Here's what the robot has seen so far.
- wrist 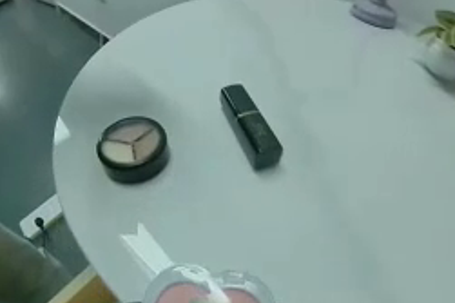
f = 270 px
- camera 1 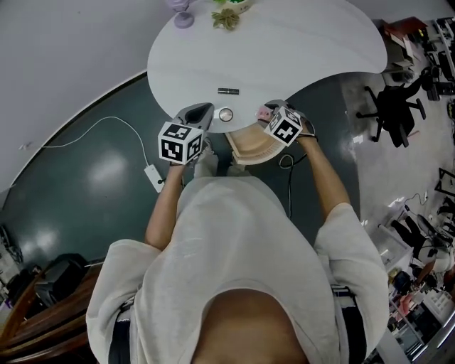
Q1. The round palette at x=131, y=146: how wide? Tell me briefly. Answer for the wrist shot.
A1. Close to 4.8 centimetres.

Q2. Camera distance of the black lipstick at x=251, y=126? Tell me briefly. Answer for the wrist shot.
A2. 19.2 centimetres from the camera.

